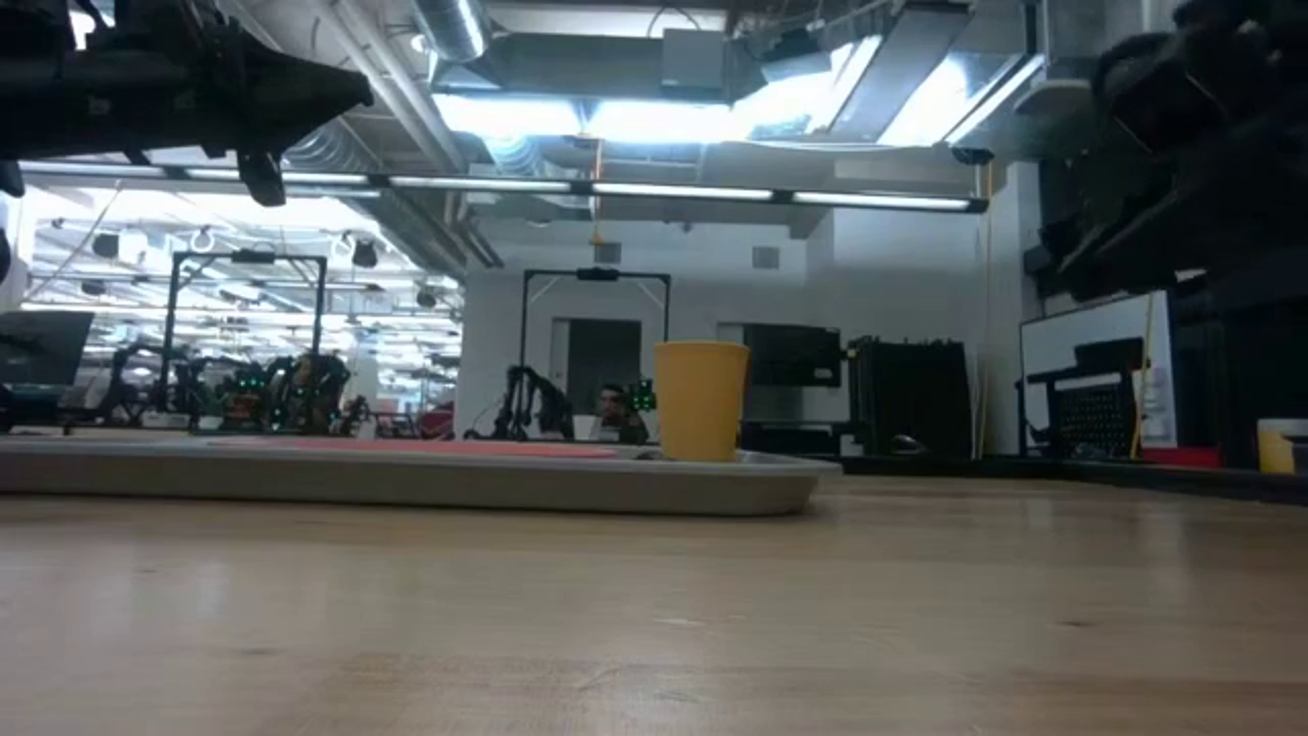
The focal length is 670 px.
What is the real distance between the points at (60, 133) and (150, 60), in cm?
6.4
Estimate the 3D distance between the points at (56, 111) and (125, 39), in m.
0.057
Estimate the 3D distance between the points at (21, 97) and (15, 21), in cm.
5.2
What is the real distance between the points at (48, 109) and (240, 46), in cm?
10.5
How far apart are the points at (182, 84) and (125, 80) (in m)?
0.027
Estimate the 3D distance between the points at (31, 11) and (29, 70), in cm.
4.3
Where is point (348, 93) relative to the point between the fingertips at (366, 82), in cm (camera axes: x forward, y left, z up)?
-0.8, 0.8, -1.0
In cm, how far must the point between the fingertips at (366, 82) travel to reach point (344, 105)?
2.1
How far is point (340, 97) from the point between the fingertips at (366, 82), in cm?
2.2
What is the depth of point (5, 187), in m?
0.377
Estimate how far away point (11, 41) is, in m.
0.380
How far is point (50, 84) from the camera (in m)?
0.364
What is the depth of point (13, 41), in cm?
38.0
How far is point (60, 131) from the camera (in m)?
0.374
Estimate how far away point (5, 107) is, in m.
0.360
